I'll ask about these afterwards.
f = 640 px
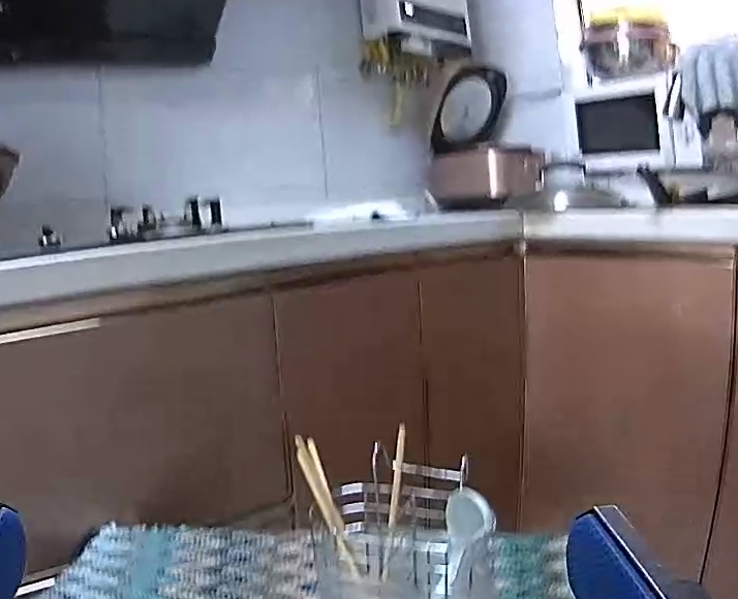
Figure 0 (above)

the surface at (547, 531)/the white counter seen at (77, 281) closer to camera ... The white counter seen at (77, 281)
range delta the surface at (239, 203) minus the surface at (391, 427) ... 42.3 cm
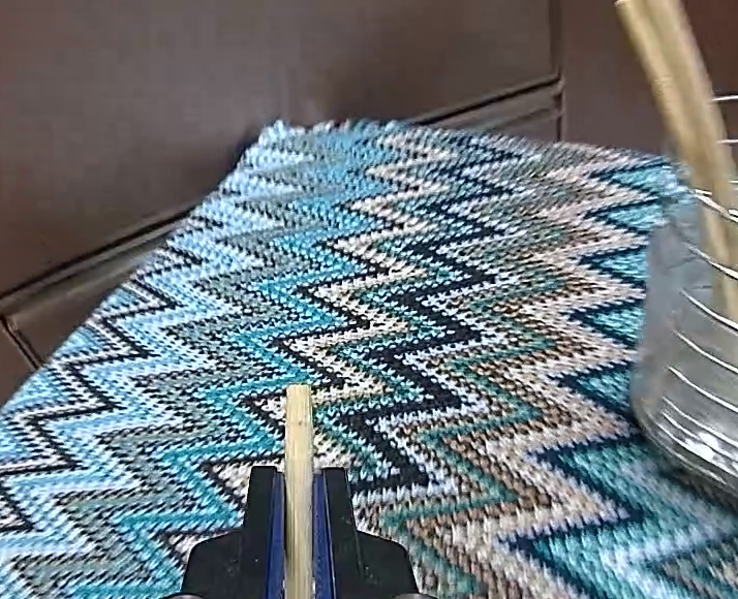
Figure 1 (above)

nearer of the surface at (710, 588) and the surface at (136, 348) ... The surface at (710, 588)
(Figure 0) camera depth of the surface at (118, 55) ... 117.9 cm
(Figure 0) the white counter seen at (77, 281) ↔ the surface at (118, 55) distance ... 72.9 cm
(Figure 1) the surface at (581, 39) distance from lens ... 56.7 cm
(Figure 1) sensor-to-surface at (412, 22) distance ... 49.3 cm
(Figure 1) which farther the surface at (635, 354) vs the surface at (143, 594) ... The surface at (635, 354)
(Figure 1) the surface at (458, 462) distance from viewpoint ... 26.6 cm
